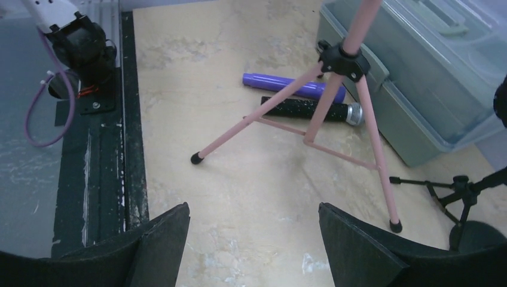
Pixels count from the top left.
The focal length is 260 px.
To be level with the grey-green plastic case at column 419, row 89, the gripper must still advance 314 mm.
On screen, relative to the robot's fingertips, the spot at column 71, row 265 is lower.
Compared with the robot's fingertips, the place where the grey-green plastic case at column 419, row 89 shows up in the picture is higher.
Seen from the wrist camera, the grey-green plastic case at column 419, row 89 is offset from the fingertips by 290 mm right.
